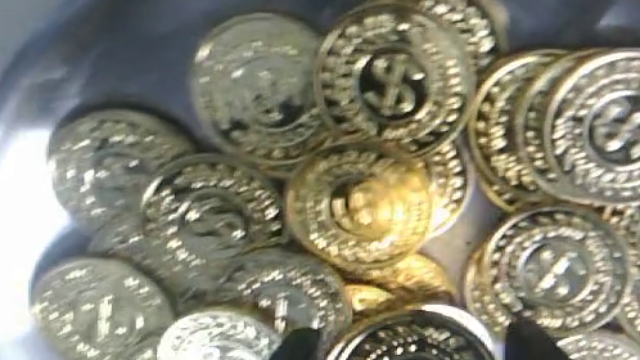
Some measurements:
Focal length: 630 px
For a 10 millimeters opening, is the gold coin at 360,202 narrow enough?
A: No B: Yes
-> A: No
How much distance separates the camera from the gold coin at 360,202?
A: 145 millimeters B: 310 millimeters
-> A: 145 millimeters
